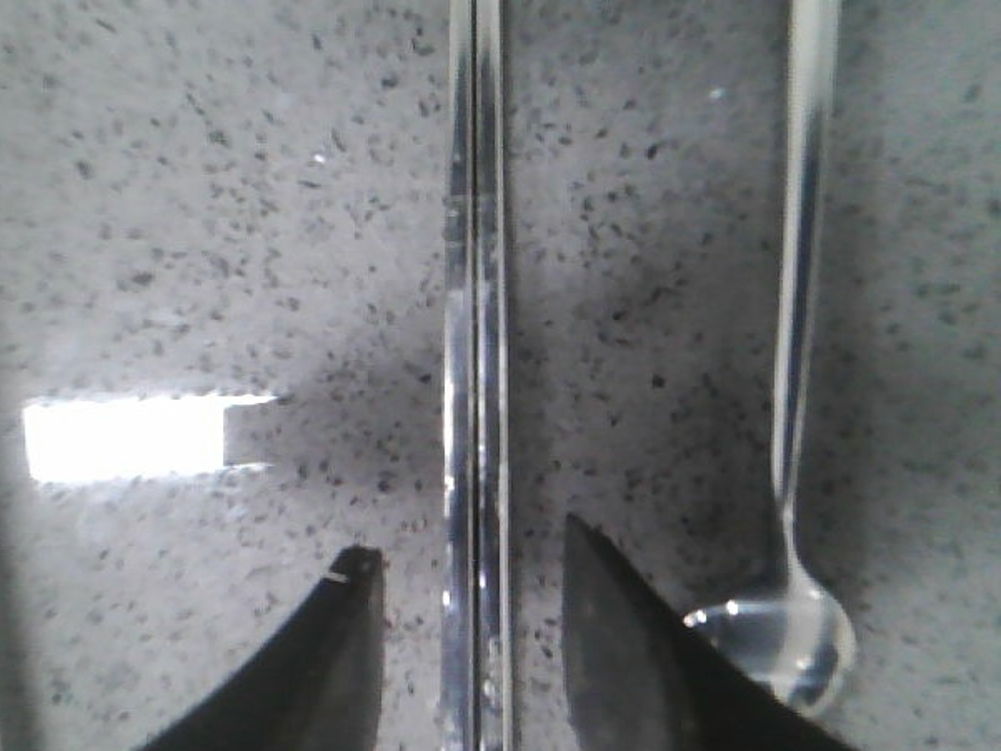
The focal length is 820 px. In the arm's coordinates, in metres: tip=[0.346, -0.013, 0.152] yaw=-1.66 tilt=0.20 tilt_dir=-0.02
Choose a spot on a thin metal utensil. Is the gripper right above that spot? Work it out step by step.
Thin metal utensil: pixel (785, 631)
Spot straight below the gripper: (484, 512)
Gap right in the image: about 0.057 m
Gap up in the image: about -0.025 m
Image right, in the arm's axes = (cos(yaw), sin(yaw)) = (cos(-1.66), sin(-1.66)) = (-0.089, -0.996)
Image up, in the arm's axes = (-sin(yaw), cos(yaw)) = (0.996, -0.089)
Move = gap right * image right + gap up * image up = 0.057 * (-0.089, -0.996) + (-0.025) * (0.996, -0.089) = (-0.030, -0.055) m
Goal = tip + move = (0.346, -0.013) + (-0.030, -0.055) = (0.316, -0.068) m
Distance to move = sqrt((-0.030)^2 + (-0.055)^2) = 0.063 m
Lined up (within 0.02 m)? 0.063 >= 0.02, so no
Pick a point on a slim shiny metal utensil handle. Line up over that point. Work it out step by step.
Slim shiny metal utensil handle: pixel (492, 325)
Spot straight below the gripper: (484, 512)
Gap right in the image: about 0.002 m
Gap up in the image: about 0.036 m
Image right, in the arm's axes = (cos(yaw), sin(yaw)) = (cos(-1.66), sin(-1.66)) = (-0.089, -0.996)
Image up, in the arm's axes = (-sin(yaw), cos(yaw)) = (0.996, -0.089)
Move = gap right * image right + gap up * image up = 0.002 * (-0.089, -0.996) + 0.036 * (0.996, -0.089) = (0.036, -0.005) m
Goal = tip + move = (0.346, -0.013) + (0.036, -0.005) = (0.382, -0.018) m
Distance to move = sqrt(0.036^2 + (-0.005)^2) = 0.036 m
Lined up before the move (within 0.02 m)? 0.036 >= 0.02, so no
